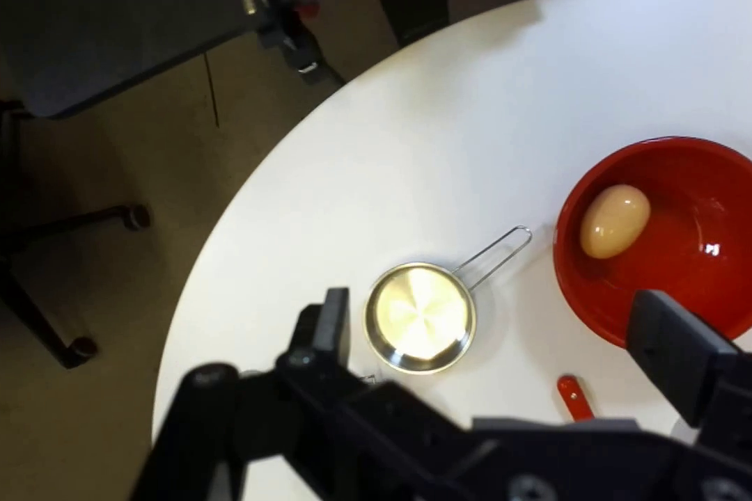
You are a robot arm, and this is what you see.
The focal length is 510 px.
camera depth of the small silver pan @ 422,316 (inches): 19
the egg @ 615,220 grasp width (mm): 47
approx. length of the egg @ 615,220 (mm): 66
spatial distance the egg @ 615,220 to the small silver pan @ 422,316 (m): 0.19
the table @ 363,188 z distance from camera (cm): 48
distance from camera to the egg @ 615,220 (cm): 42
